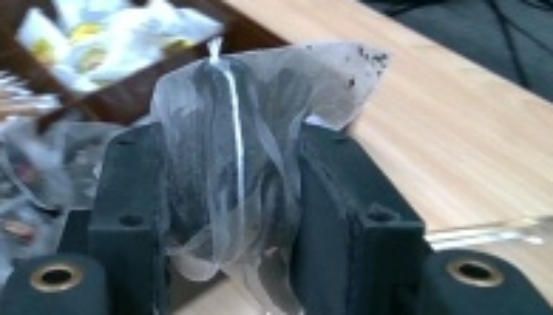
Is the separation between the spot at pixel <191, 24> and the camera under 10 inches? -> no
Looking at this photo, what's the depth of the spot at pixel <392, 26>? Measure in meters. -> about 0.52 meters
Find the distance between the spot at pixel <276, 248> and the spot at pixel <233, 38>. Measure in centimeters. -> about 34 centimeters
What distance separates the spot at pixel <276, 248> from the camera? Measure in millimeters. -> about 98 millimeters
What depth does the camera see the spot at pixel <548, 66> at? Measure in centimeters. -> about 162 centimeters
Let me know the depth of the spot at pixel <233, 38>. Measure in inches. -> about 17 inches
